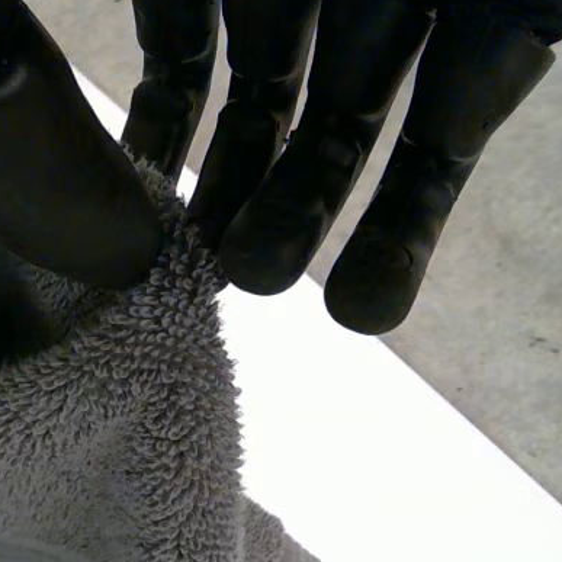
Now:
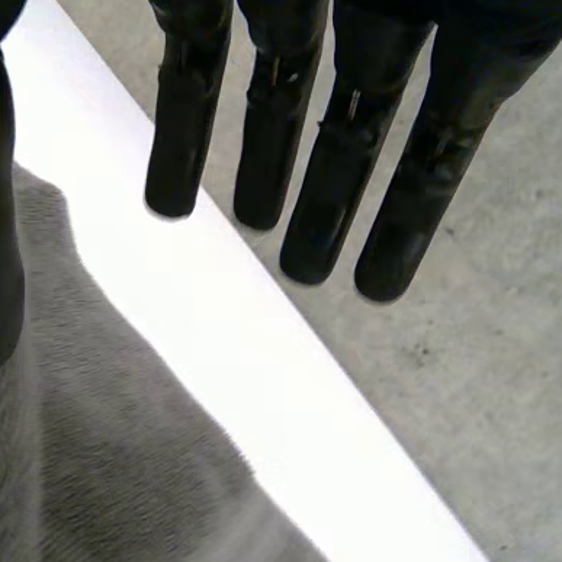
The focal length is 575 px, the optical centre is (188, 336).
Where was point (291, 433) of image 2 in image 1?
[258, 322]
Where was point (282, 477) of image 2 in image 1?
[256, 357]
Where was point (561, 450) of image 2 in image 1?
[493, 293]
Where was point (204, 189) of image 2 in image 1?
hidden
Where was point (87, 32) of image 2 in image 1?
out of view
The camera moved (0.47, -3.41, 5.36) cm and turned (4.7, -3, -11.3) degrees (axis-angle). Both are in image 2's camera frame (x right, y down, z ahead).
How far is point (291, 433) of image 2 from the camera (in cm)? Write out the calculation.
Same point in image 1: (258, 322)
Lens distortion: small
Without the rotation = (258, 322) rotated by (-4.7, 3, 11.3) degrees = (286, 386)
Parallax in y = 386 - 433 = -47 px
Pixels from centre = 386 - 336 = 50 px
Depth = (focal length * move down - pixels from centre * move ahead) / parallax = (575 * (-3.41) - 50 * 5.36) / (-47) = (-1960.75 - 268) / (-47) = -2228.75 / (-47) = 47.4 cm
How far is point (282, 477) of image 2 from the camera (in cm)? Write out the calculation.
Same point in image 1: (256, 357)
Lens distortion: small
Without the rotation = (256, 357) rotated by (-4.7, 3, 11.3) degrees = (277, 421)
Parallax in y = 421 - 477 = -56 px
Pixels from centre = 421 - 336 = 85 px
Depth = (focal length * move down - pixels from centre * move ahead) / parallax = (575 * (-3.41) - 85 * 5.36) / (-56) = (-1960.75 - 455.6) / (-56) = -2416.35 / (-56) = 43.1 cm
